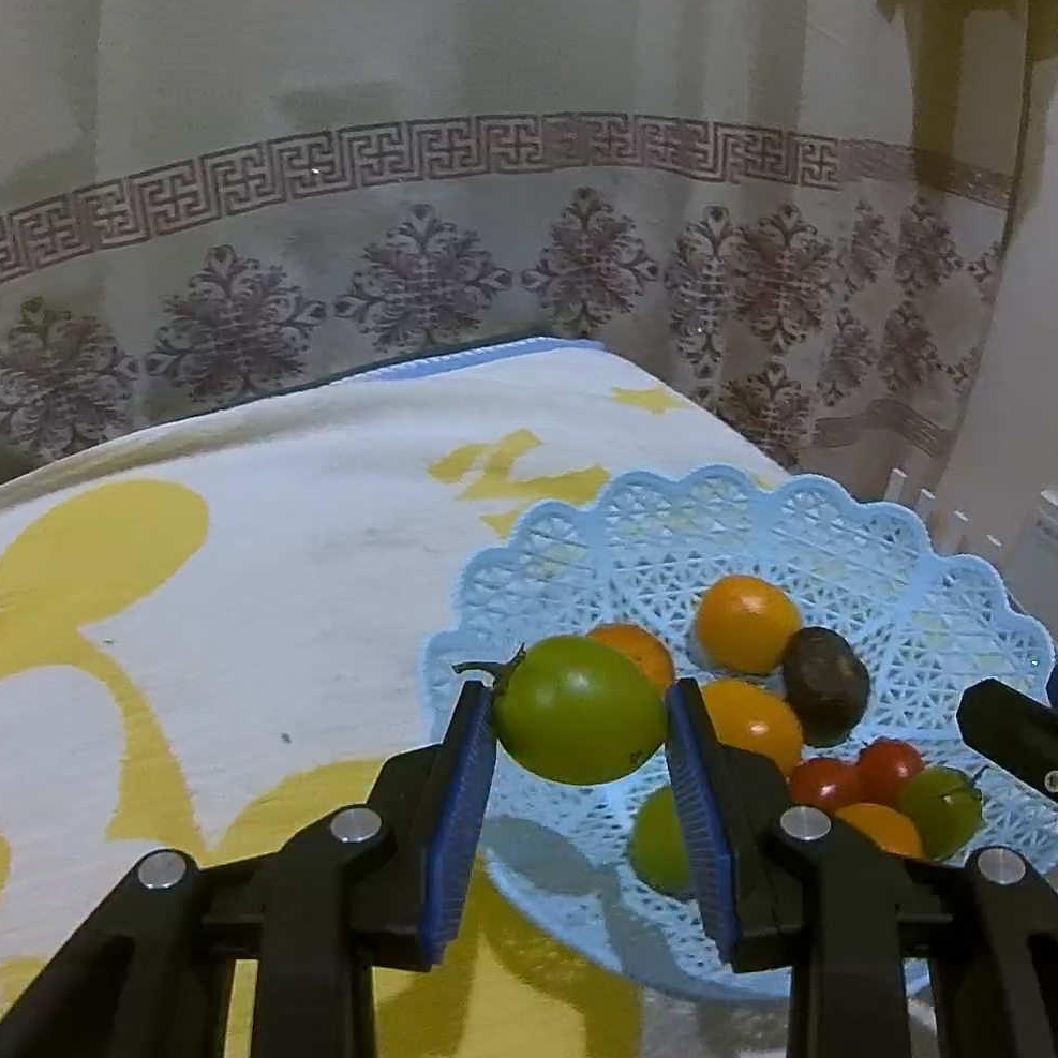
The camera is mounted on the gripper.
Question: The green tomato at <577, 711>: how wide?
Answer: 0.030 meters

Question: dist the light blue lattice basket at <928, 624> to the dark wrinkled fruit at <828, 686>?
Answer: 0.061 meters

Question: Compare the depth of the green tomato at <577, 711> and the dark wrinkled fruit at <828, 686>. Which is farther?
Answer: the dark wrinkled fruit

